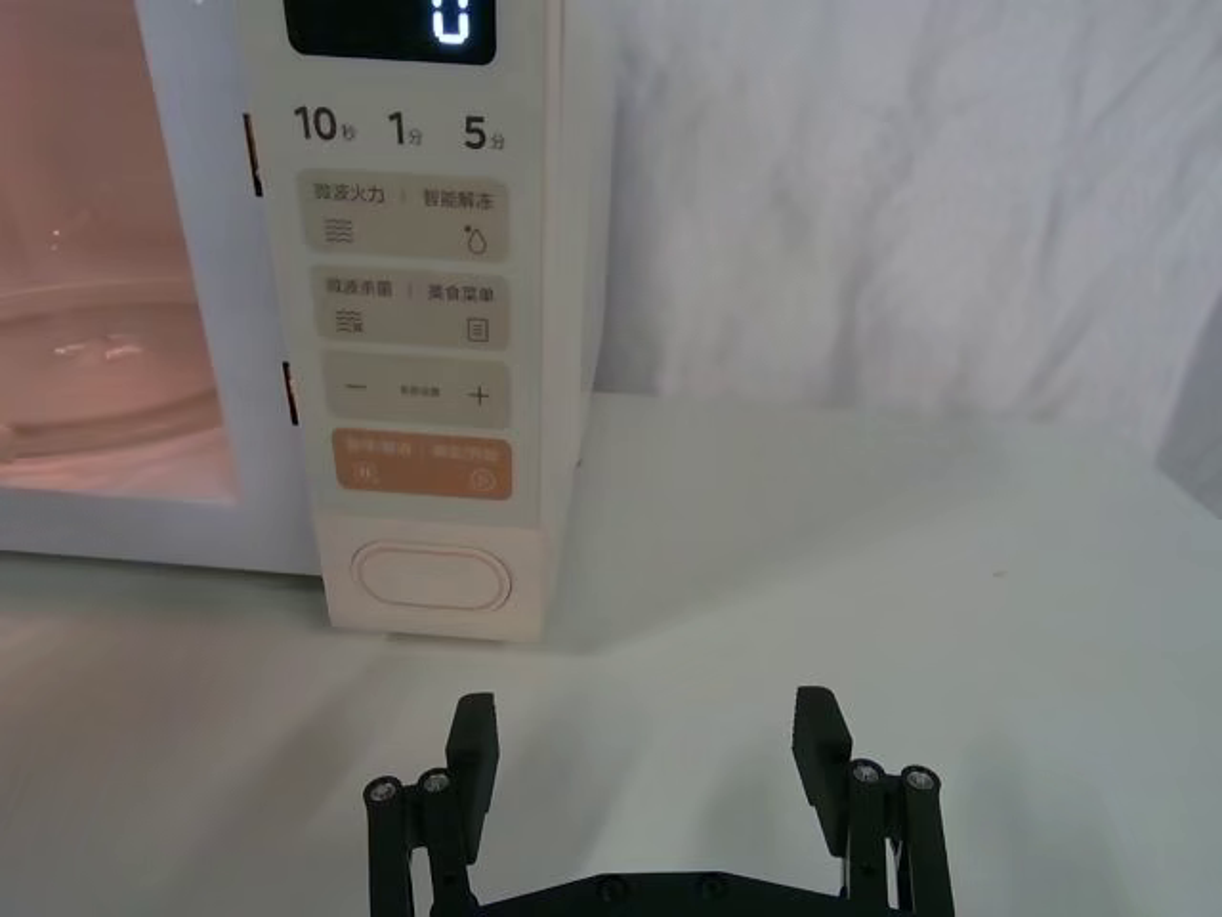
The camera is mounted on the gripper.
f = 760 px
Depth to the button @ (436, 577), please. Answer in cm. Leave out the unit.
26.5
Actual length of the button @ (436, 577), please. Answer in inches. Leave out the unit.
2.2
